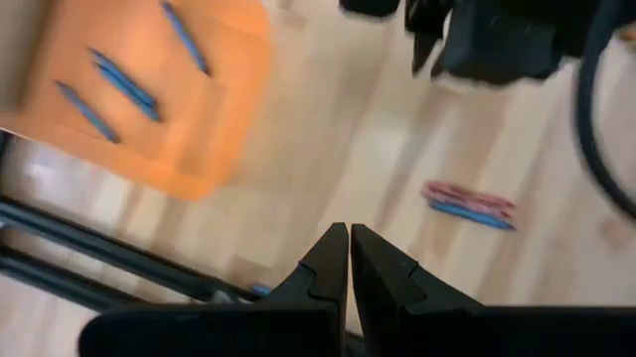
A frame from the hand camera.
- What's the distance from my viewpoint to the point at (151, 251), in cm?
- Approximately 35.6 centimeters.
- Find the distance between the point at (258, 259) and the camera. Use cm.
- Approximately 35.1 centimeters.
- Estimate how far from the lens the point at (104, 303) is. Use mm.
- Approximately 342 millimeters.
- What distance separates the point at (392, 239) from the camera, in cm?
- Approximately 34.2 centimeters.
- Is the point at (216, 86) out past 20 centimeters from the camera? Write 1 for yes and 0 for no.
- 1
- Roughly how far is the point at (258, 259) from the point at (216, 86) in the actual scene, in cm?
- Approximately 19.1 centimeters.
